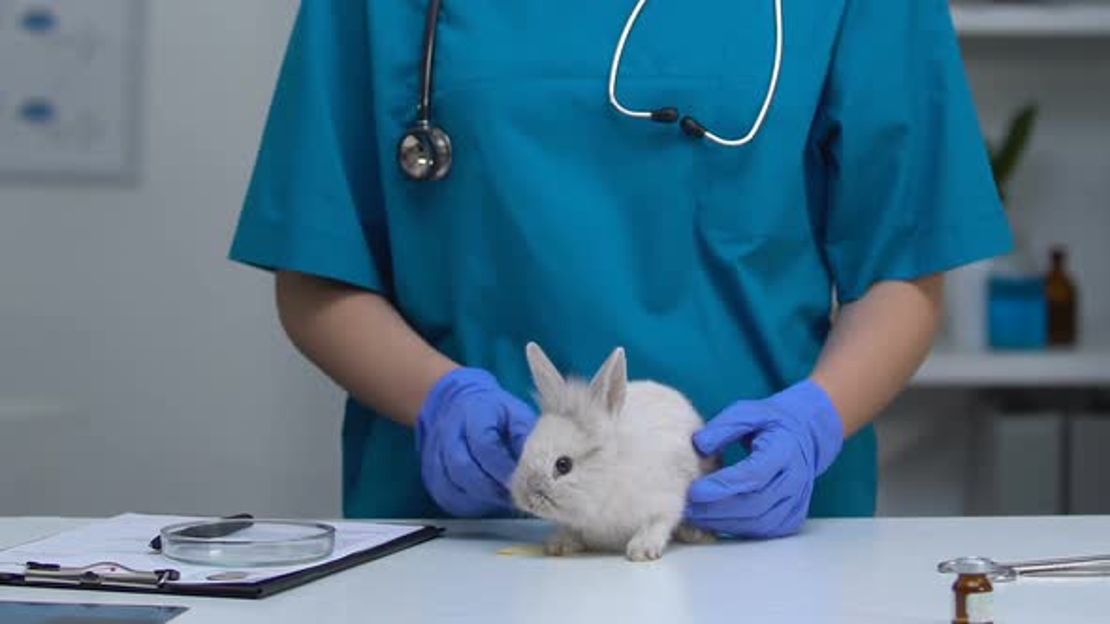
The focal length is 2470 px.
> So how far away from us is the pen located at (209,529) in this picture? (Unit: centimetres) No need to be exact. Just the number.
154
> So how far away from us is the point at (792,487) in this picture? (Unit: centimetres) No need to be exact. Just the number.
160
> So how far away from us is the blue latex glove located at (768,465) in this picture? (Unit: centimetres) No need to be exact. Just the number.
158
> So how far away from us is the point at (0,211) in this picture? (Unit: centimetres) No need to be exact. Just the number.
277
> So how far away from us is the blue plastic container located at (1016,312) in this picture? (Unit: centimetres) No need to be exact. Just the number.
268
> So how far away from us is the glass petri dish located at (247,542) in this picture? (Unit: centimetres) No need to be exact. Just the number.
150
